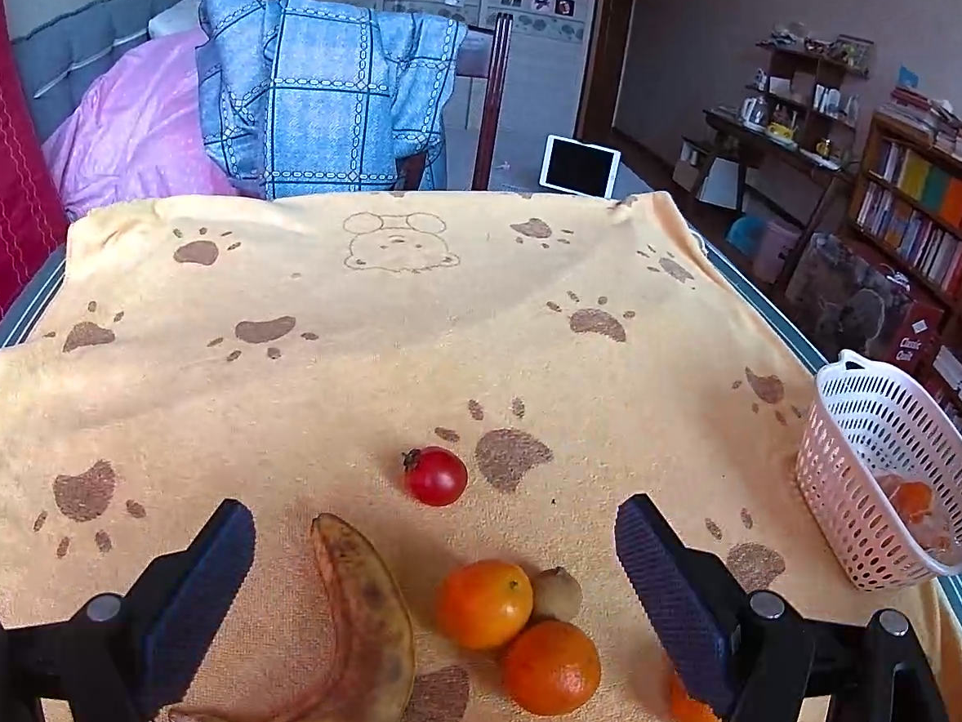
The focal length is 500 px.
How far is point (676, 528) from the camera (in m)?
0.239
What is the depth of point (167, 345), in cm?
29.9
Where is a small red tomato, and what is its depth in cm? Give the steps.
Location: (432, 472)
Opposite edges: (404, 476), (467, 476)
Apparent size = 467 - 404 = 63 px
True size ~ 3.0 cm
Depth = focal length * true size / apparent size = 500 * 3.0 / 63 = 23.8 cm
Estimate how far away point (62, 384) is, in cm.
26.0
